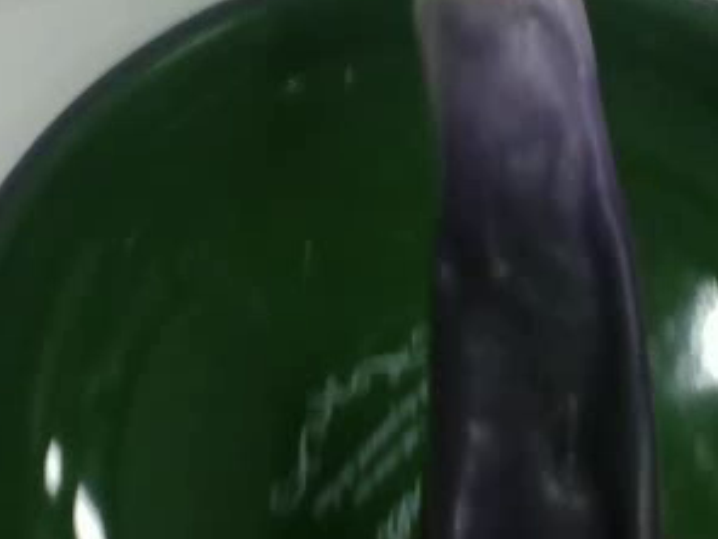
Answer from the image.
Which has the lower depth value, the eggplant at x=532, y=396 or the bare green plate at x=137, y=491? the eggplant
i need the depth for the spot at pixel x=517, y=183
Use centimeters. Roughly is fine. 18 centimeters
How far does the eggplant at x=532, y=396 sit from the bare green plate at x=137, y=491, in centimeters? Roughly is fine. 17 centimeters
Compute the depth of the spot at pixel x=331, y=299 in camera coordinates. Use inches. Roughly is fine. 13 inches
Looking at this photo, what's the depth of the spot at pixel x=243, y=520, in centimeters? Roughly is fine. 32 centimeters
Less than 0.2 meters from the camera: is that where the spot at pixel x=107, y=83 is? nope
